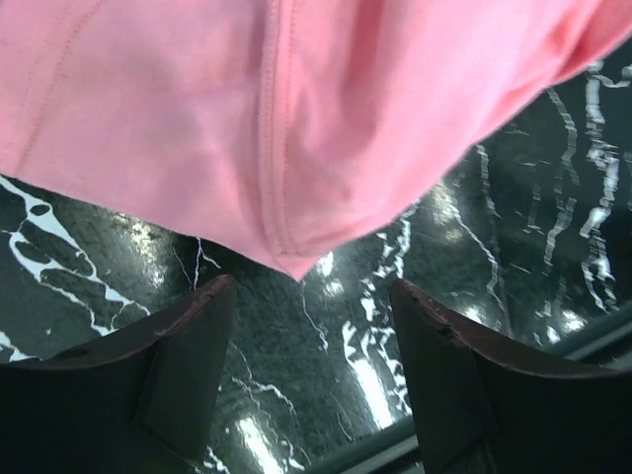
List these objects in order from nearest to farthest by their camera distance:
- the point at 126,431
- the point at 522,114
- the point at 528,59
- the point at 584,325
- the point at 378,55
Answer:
the point at 126,431, the point at 378,55, the point at 528,59, the point at 522,114, the point at 584,325

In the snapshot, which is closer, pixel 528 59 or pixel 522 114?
pixel 528 59

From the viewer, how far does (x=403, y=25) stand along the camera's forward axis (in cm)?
12.6

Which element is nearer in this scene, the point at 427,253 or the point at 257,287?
the point at 257,287

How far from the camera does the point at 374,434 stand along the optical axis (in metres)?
0.246

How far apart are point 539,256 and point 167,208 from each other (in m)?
0.219

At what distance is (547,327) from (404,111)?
20.4 cm

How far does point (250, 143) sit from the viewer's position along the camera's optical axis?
0.553ft

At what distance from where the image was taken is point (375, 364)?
0.754 ft

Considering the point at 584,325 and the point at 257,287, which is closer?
the point at 257,287

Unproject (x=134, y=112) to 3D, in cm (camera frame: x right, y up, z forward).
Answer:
(-7.5, 5.3, 15.7)

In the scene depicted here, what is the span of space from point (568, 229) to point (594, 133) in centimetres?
5.9

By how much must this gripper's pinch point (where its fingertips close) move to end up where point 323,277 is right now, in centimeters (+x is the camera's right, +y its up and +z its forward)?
(0.5, 0.0, 5.6)

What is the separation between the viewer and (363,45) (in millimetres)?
132

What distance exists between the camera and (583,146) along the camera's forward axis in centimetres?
22.6

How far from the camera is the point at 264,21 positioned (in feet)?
0.492

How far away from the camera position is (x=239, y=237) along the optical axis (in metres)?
0.180

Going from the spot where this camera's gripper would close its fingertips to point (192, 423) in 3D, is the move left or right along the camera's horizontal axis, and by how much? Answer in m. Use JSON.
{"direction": "left", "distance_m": 0.031}

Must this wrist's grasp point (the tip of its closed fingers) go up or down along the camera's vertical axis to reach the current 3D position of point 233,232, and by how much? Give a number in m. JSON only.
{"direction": "up", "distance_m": 0.023}

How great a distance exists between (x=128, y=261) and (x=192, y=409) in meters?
0.099

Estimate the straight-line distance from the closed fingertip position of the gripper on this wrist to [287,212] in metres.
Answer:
0.037

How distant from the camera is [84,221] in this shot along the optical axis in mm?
167

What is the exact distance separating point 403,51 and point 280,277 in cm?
11.8

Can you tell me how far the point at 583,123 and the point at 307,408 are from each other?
231 mm

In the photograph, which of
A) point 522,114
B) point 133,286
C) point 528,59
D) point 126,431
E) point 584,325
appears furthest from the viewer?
point 584,325

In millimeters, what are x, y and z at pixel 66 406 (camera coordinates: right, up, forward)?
(-34, -22, 51)

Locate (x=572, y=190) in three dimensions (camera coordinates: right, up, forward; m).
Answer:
(0.156, 0.031, 0.233)
